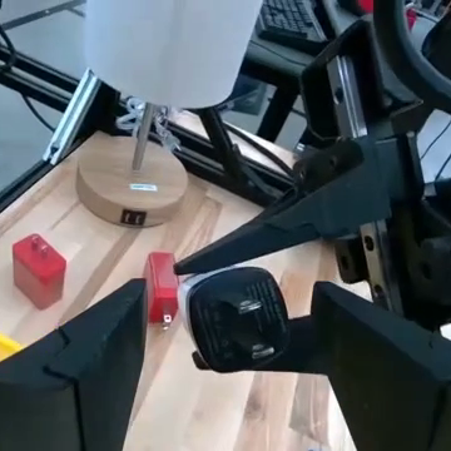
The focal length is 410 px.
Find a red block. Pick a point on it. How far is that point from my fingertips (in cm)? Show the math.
Where the fingertips would meet: at (232, 297), depth ≈ 10.9 cm
Red block: at (38, 262), depth ≈ 36.0 cm
Forward = object depth - fingertip depth = 36.0 - 10.9 = 25.1 cm
Right of the fingertips ≈ -14.7 cm
Down from the fingertips ≈ 1.2 cm
Distance = √(forward² + right² + down²) = √(25.1² + (-14.7)² + 1.2²) = 29.1 cm
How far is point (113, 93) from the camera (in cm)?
57.1
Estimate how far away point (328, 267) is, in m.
0.55
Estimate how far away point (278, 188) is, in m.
0.62
